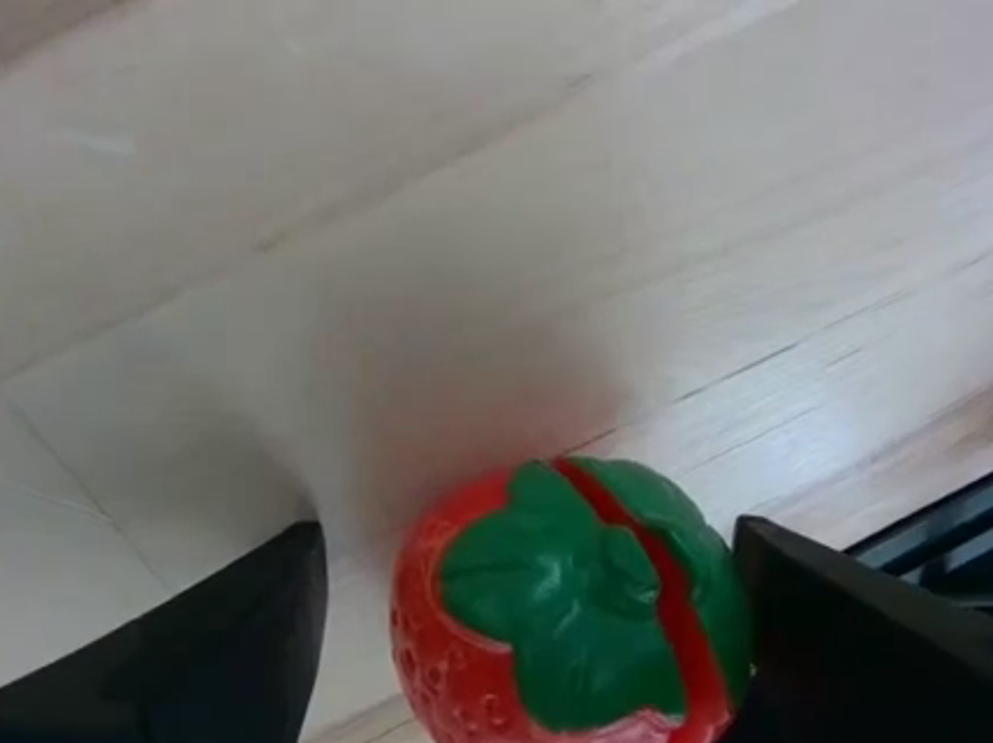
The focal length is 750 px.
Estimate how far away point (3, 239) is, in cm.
7.6
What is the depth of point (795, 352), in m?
0.113
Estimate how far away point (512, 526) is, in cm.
9.0
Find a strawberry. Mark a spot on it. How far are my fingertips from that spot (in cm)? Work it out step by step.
Where the fingertips would meet: at (526, 556), depth ~ 11.0 cm
Strawberry: at (570, 623), depth ~ 8.6 cm
Forward = object depth - fingertip depth = 8.6 - 11.0 = -2.4 cm
Right of the fingertips ~ 0.3 cm
Down from the fingertips ~ 0.4 cm
Straight-line distance = sqrt(forward**2 + right**2 + down**2) = sqrt((-2.4)**2 + 0.3**2 + 0.4**2) = 2.5 cm
